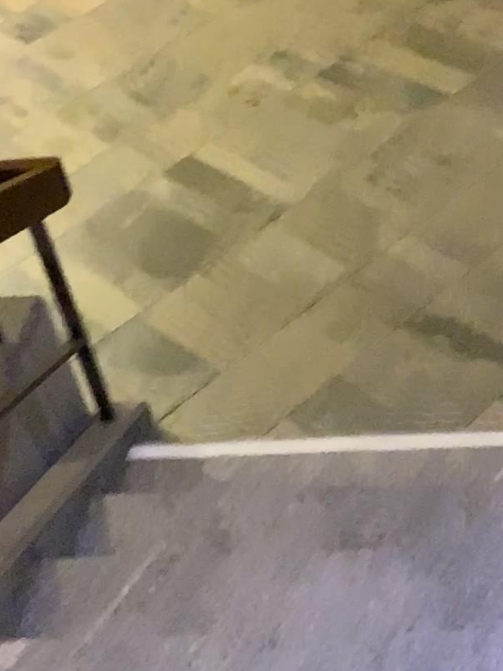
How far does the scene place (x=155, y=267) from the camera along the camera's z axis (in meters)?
4.59

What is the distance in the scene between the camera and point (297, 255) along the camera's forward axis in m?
4.52

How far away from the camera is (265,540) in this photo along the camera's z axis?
318 cm

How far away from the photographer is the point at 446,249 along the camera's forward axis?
4.39 metres

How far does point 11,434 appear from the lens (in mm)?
3646

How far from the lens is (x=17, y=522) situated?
3.26 meters

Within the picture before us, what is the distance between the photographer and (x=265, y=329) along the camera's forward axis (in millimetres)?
4247

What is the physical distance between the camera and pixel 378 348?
4.08m

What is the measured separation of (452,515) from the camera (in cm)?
318
